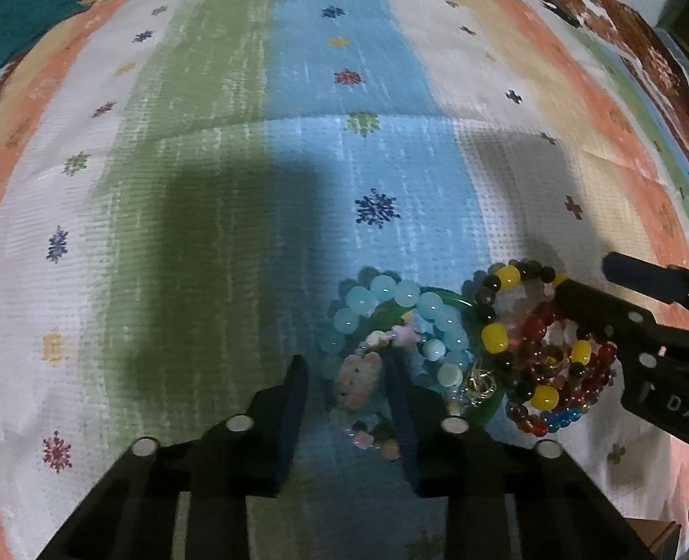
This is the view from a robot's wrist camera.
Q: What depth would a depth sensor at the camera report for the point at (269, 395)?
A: 9.3 cm.
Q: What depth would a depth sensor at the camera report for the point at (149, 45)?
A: 19.4 cm.
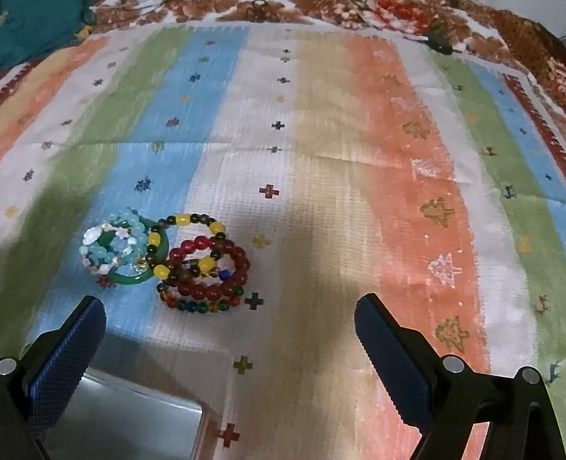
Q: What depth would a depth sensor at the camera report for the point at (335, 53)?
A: 51.0 cm.
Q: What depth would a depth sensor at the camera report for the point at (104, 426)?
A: 18.4 cm.
